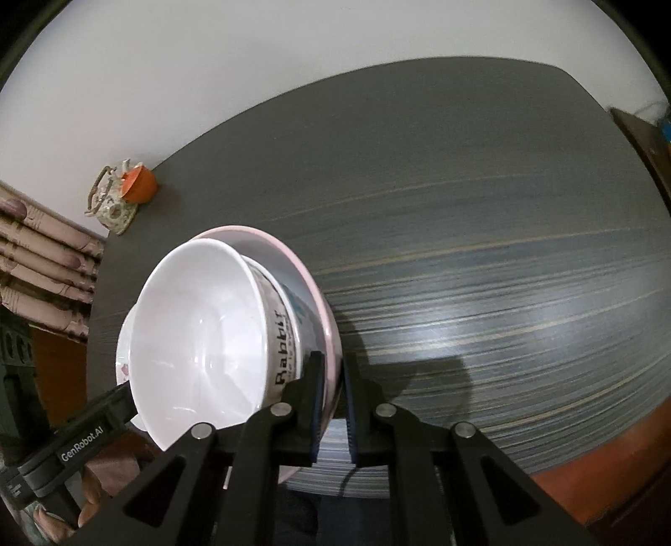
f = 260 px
What distance is the spot at (406, 101) from the camera at (inches)?
=> Estimated at 10.8 inches.
Between the spot at (259, 249) and the spot at (406, 101), what's the distance (inches)?
=> Approximately 12.1 inches.
Depth estimate for the spot at (144, 279), please. I need it in inches.
=> I'd say 14.1 inches.
Which has more distance from the camera: the spot at (487, 368) or the spot at (174, 380)?
=> The spot at (487, 368) is further away.
Which is the far one, the spot at (208, 243) or the spot at (203, 109)?
=> I'd go with the spot at (203, 109).
the depth at the spot at (259, 249) (inches)?
=> 5.6 inches or so.
